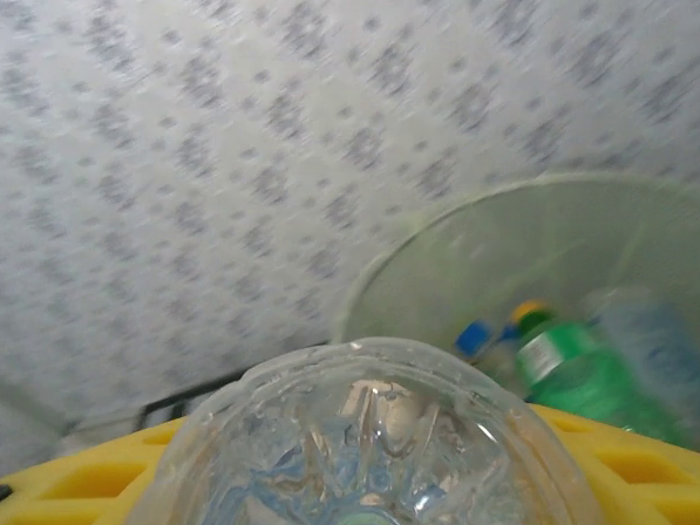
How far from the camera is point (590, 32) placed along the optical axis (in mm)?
394

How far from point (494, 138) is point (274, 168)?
23.6 centimetres

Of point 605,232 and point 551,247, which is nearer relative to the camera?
point 605,232

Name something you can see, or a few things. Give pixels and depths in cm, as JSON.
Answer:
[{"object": "bin", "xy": [477, 265], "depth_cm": 38.6}]

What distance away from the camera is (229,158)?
1.646 feet

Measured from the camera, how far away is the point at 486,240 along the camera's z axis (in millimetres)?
375

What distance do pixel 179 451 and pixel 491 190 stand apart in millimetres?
327

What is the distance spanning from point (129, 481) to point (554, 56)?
46.1 centimetres

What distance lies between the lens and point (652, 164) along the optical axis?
0.474m

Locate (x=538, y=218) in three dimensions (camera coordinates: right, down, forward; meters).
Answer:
(0.150, -0.035, 0.359)

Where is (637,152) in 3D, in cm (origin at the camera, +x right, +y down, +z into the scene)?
(30.0, -11.5, 46.6)

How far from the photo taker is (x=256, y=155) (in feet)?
1.632

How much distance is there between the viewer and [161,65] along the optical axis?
43.9 cm

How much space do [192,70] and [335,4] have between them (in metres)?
0.152

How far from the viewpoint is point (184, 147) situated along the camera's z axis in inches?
19.50

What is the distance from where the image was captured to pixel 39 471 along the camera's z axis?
0.069 meters

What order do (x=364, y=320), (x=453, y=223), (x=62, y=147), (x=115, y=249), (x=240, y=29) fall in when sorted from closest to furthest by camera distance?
(x=364, y=320)
(x=453, y=223)
(x=240, y=29)
(x=62, y=147)
(x=115, y=249)

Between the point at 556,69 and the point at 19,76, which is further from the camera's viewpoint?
the point at 19,76
